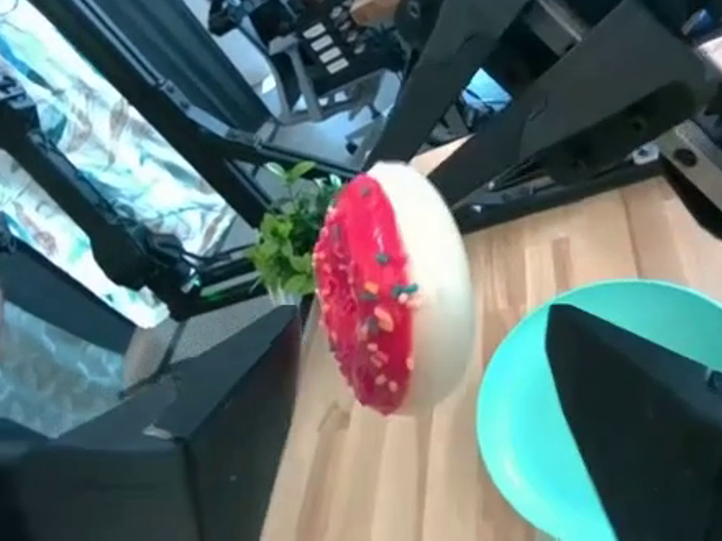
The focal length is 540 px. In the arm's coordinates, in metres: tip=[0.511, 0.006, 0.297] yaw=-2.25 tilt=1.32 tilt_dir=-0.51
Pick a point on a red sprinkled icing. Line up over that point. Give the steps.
Red sprinkled icing: pixel (374, 294)
Going straight down, the gripper lands at: (436, 333)
Error right in the picture ≈ -0.001 m
Error up in the picture ≈ -0.007 m, after correcting for the viewing angle (in raw pixels, the point is above the landing spot)
Picture right, in the arm's axes = (cos(yaw), sin(yaw)) = (cos(-2.25), sin(-2.25)) = (-0.628, -0.778)
Picture up, in the arm's axes = (-sin(yaw), cos(yaw)) = (0.778, -0.628)
Move = error right × picture right + error up × picture up = -0.001 × (-0.628, -0.778) + (-0.007) × (0.778, -0.628) = (-0.005, 0.005) m
Target = tip + move = (0.511, 0.006) + (-0.005, 0.005) = (0.506, 0.011) m
Distance to move = √((-0.005)² + 0.005²) = 0.007 m
Lined up already (within 0.02 m)? 0.007 < 0.02, so yes
